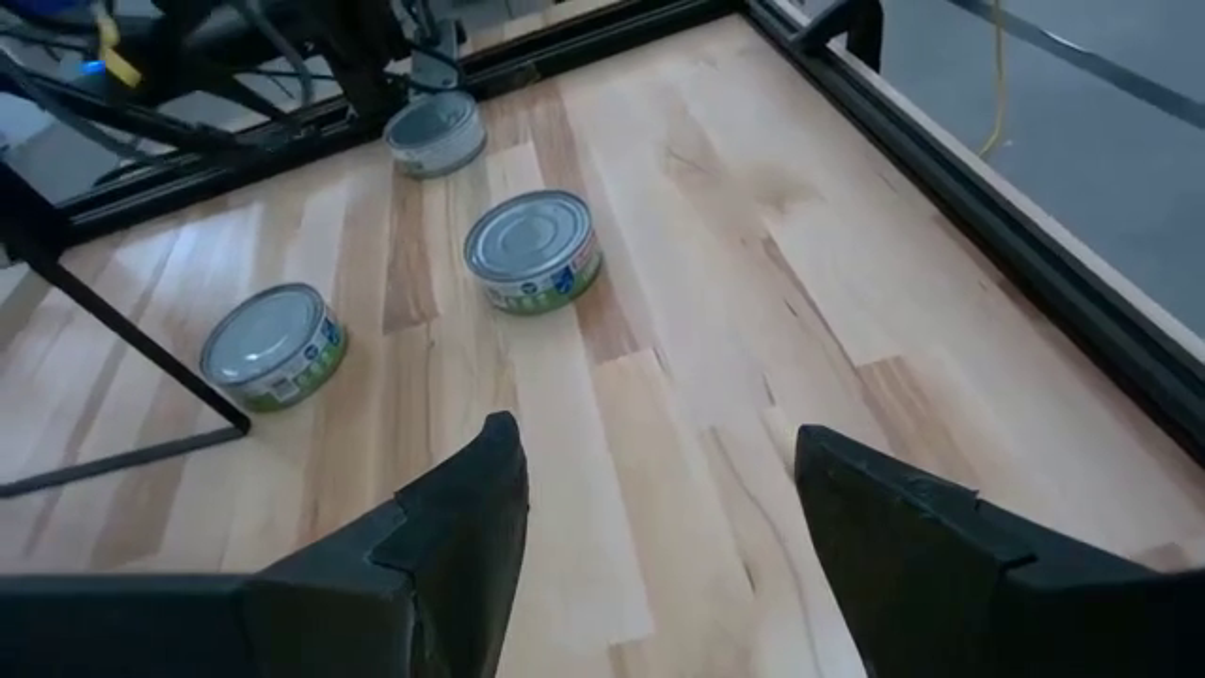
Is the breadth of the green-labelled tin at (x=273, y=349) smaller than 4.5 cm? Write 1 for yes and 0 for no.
0
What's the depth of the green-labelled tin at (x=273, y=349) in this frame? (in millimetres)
382 mm
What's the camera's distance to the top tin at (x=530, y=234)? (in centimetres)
39.2 cm
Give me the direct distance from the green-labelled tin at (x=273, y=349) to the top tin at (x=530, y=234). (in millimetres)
176 mm
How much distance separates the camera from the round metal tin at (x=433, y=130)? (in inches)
20.8 in
